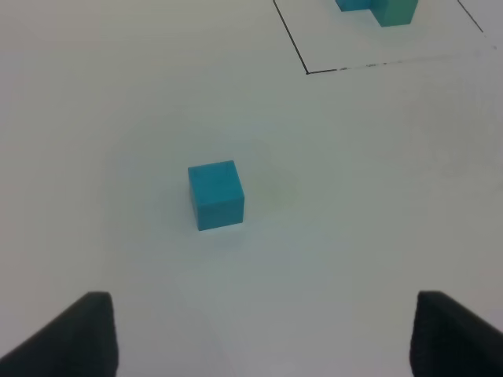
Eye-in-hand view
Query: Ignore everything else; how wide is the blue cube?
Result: 4.1 centimetres
